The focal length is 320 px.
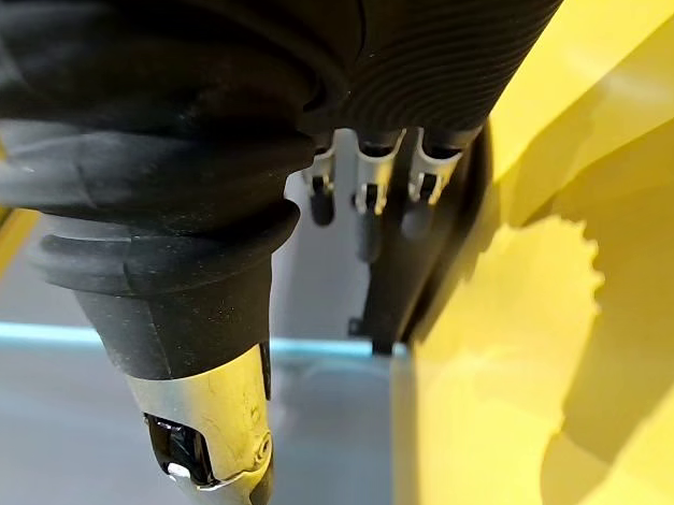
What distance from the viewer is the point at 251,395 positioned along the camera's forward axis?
0.09 meters

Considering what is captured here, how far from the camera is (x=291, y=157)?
0.06 m

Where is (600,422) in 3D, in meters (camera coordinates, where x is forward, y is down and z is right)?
(0.103, 0.055, 0.085)

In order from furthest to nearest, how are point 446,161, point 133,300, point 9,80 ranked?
point 446,161, point 133,300, point 9,80

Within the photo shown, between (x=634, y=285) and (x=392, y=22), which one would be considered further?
(x=634, y=285)

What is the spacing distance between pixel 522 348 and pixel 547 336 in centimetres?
1.5

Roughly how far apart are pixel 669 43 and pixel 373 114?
102 mm

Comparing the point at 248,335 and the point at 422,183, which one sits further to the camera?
the point at 422,183

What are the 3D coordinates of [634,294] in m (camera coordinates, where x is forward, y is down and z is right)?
(0.100, 0.013, 0.091)

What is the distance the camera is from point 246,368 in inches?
3.27

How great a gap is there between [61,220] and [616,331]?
0.487ft

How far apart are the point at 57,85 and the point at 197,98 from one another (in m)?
0.02

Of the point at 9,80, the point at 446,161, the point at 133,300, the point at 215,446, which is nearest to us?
the point at 9,80

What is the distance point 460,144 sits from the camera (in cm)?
11.9

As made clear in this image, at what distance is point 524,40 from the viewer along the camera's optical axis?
0.08 m

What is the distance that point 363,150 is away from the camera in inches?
5.45

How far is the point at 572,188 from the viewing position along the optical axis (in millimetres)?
135

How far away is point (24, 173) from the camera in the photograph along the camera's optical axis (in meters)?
0.05

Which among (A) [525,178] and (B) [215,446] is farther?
(A) [525,178]

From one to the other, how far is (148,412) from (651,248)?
0.497 feet

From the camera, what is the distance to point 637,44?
0.12 meters

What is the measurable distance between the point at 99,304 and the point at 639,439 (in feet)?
0.46

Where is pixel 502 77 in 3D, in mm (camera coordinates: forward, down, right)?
(86, -44, 42)
